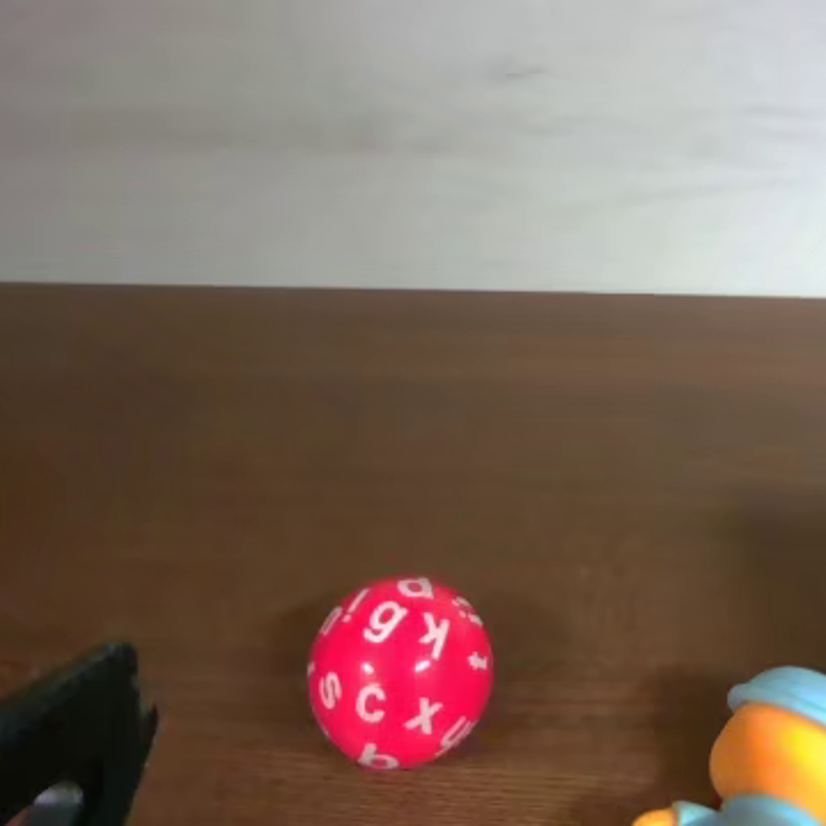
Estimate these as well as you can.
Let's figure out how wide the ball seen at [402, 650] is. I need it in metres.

0.061 m

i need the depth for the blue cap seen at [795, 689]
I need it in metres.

0.235 m

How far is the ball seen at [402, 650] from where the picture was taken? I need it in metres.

0.239 m

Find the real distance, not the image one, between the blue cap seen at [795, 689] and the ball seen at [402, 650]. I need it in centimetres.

12.5 cm

